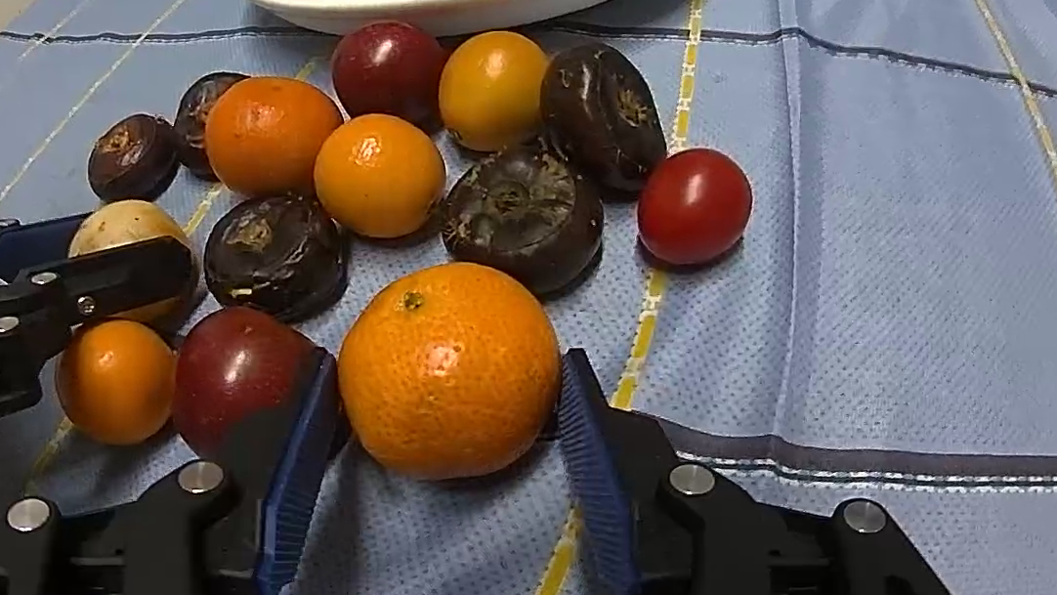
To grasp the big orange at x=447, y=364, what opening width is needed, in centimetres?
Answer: The real-world width of the big orange at x=447, y=364 is close to 4.3 cm.
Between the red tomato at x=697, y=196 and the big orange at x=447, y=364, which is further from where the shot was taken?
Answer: Comparing how far the big orange at x=447, y=364 and the red tomato at x=697, y=196 are from the camera, the farther is the red tomato.
